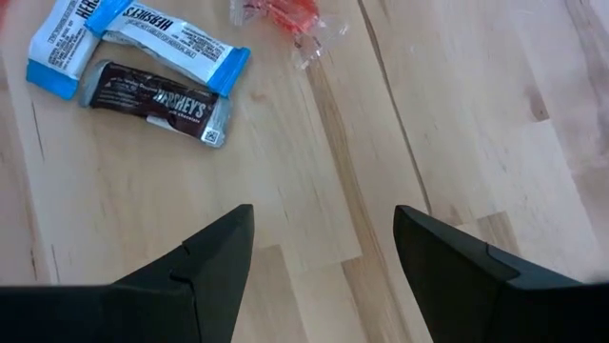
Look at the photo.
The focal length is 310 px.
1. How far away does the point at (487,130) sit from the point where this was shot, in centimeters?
18.3
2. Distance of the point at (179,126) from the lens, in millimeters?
173
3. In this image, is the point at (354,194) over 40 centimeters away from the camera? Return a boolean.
false
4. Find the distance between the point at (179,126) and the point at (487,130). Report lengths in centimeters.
17.8
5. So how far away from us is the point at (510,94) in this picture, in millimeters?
184
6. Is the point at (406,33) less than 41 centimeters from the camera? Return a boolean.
true
